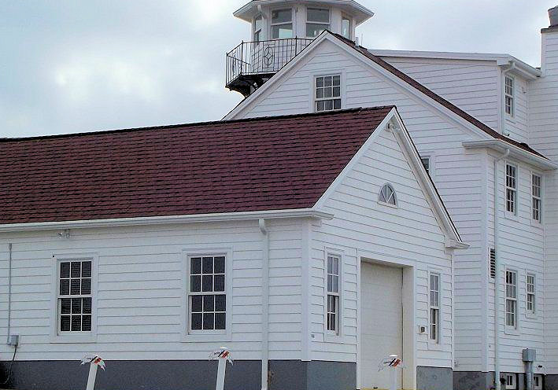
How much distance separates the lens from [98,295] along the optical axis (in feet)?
79.1

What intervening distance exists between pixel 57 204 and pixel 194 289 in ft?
13.2

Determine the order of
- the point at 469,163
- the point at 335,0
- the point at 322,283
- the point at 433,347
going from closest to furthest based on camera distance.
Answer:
the point at 322,283 < the point at 433,347 < the point at 469,163 < the point at 335,0

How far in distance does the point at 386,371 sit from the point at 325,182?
5097 mm

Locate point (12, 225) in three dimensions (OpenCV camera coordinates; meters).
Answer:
(-5.73, 0.65, 24.83)

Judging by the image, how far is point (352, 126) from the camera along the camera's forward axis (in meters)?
24.2

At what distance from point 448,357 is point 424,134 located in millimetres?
7192

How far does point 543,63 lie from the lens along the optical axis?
34.8m

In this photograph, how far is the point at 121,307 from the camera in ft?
78.2

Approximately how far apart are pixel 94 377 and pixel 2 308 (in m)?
6.86

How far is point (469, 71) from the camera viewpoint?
33.5 meters

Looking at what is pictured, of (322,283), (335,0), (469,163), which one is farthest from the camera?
(335,0)

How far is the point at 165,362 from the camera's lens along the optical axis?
23149mm

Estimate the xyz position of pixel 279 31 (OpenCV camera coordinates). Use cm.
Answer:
(3, -533, 3775)

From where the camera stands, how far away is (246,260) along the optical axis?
22.5 meters

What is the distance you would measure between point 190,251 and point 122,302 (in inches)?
75.0

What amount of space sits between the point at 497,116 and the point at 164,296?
13.4 meters

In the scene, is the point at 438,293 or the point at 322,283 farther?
the point at 438,293

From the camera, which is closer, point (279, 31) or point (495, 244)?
point (495, 244)

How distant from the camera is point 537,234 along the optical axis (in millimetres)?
34112

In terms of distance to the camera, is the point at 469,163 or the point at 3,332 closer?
the point at 3,332

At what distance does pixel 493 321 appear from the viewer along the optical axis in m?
31.2

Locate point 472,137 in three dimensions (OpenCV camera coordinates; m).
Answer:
(5.20, -1.55, 30.88)
